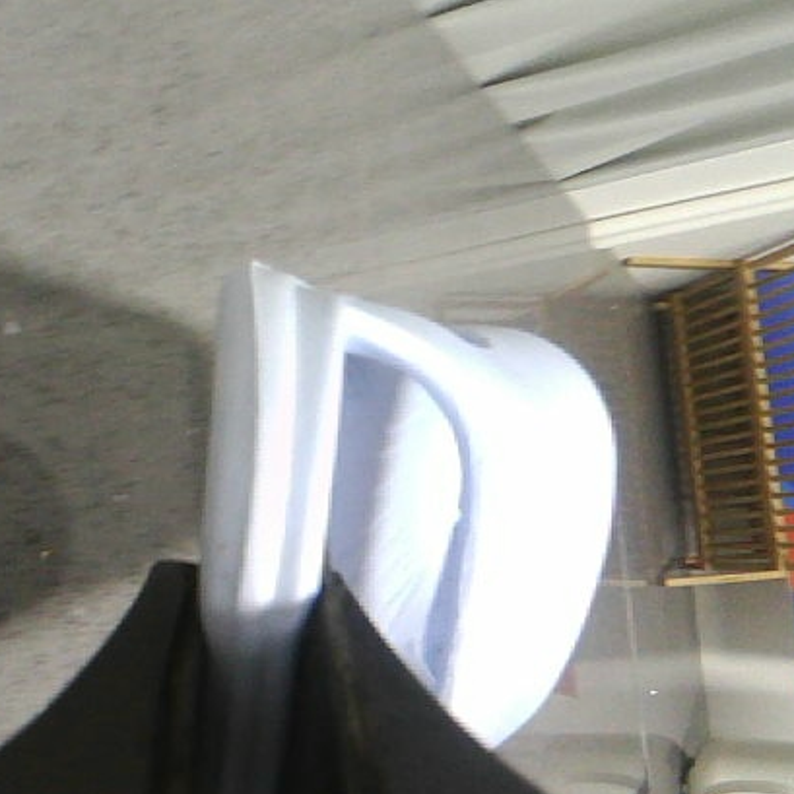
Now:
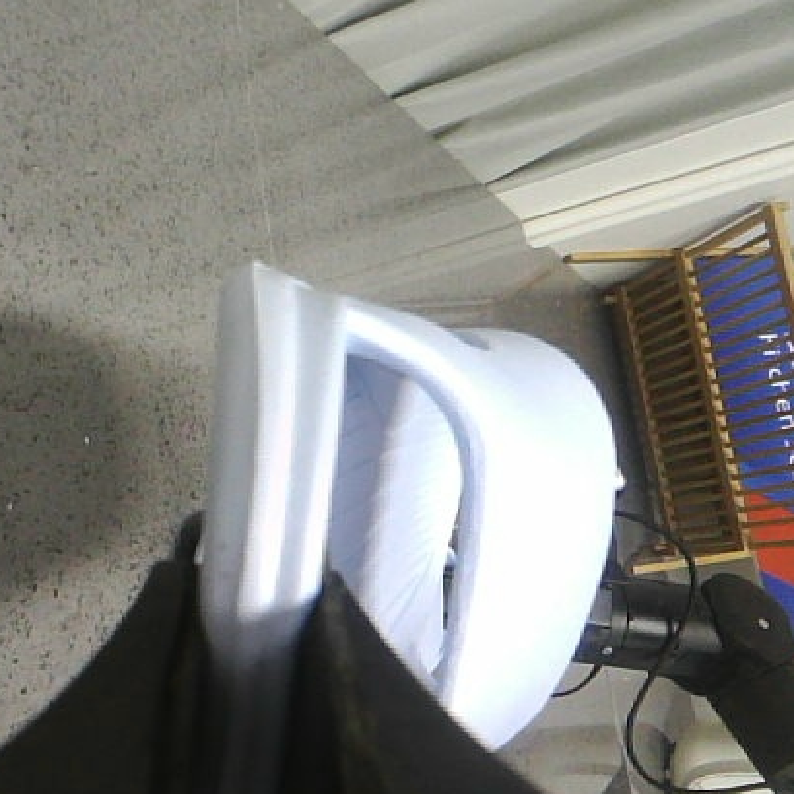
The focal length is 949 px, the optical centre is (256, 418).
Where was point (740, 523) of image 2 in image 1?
[777, 542]
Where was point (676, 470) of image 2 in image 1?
[715, 484]
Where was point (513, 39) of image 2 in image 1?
[614, 35]
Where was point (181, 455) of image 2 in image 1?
hidden
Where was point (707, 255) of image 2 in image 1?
[770, 268]
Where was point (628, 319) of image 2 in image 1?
[678, 327]
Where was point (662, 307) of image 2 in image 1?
[716, 318]
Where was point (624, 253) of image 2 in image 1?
[684, 260]
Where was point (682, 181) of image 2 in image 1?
[757, 192]
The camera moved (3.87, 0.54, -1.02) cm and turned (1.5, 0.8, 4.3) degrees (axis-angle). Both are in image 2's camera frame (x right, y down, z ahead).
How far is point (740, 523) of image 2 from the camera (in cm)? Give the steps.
Match in image 1: (777, 542)
Lens distortion: small
With the camera's turn undone = (777, 542) rotated by (-1.5, -0.8, -4.3) degrees = (770, 527)
Parallax in x = 770 - 740 = 30 px
Pixels from centre = 770 - 256 = 514 px
Depth = (focal length * move right - pixels from centre * move ahead) / parallax = (949 * 3.87 - 514 * (-1.02)) / 30 = (3672.63 - (-524.28)) / 30 = 4196.91 / 30 = 139.9 cm
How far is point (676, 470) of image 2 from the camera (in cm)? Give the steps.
Match in image 1: (715, 484)
Lens distortion: small
With the camera's turn undone = (715, 484) rotated by (-1.5, -0.8, -4.3) degrees = (704, 474)
Parallax in x = 704 - 676 = 28 px
Pixels from centre = 704 - 256 = 448 px
Depth = (focal length * move right - pixels from centre * move ahead) / parallax = (949 * 3.87 - 448 * (-1.02)) / 28 = (3672.63 - (-456.96)) / 28 = 4129.59 / 28 = 147.5 cm
